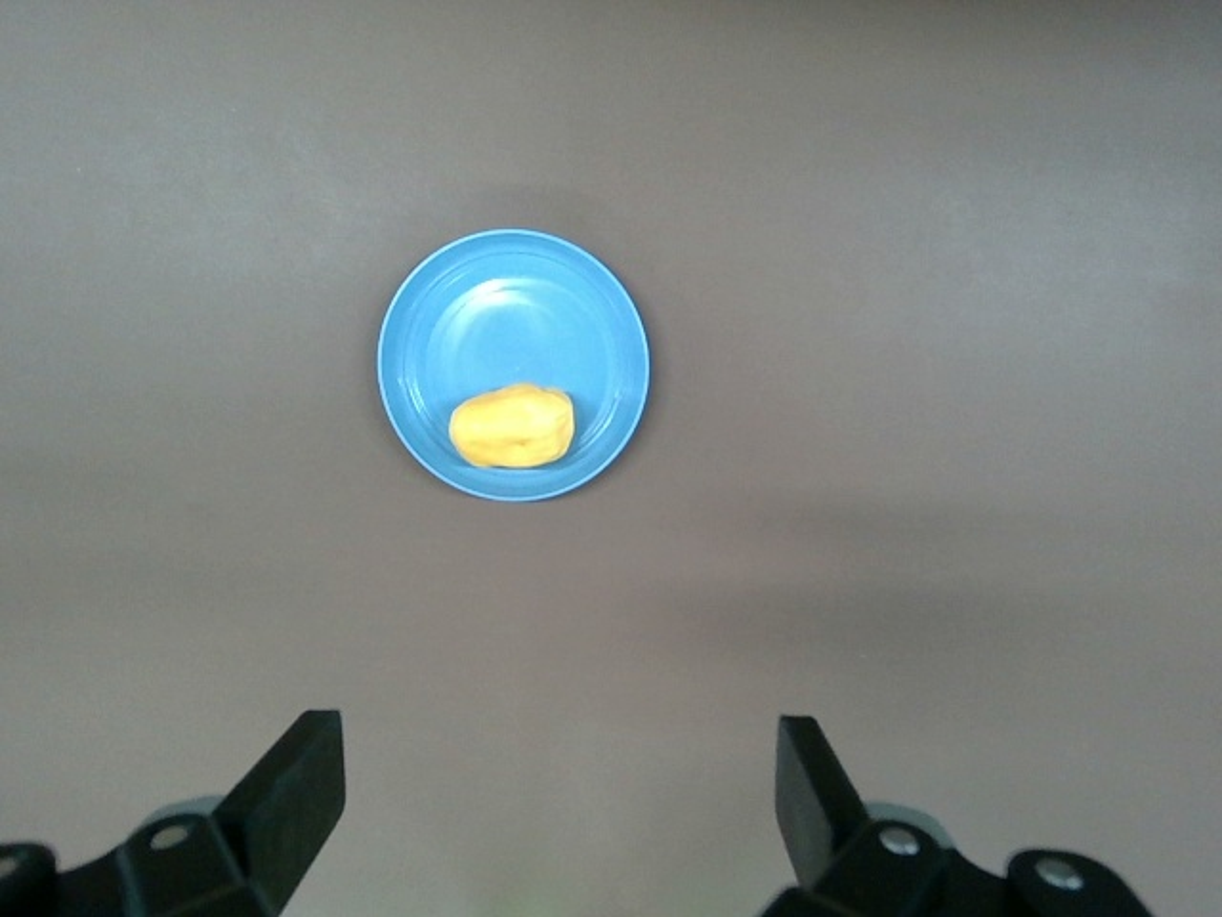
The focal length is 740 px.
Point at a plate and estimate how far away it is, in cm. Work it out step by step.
Position in the image: (518, 316)
Edges: (377, 365), (650, 365)
Apparent span = 650 - 377 = 273 px
Physical span: about 20.1 cm
Distance = focal length * physical span / apparent span = 740 * 20.1 / 273 = 54.5 cm
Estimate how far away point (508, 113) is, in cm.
53.3
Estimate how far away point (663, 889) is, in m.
0.64
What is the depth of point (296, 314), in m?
0.55
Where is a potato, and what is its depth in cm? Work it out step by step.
Position in the image: (512, 426)
Edges: (449, 426), (573, 426)
Apparent span = 573 - 449 = 124 px
Physical span: about 8.9 cm
Distance = focal length * physical span / apparent span = 740 * 8.9 / 124 = 53.1 cm
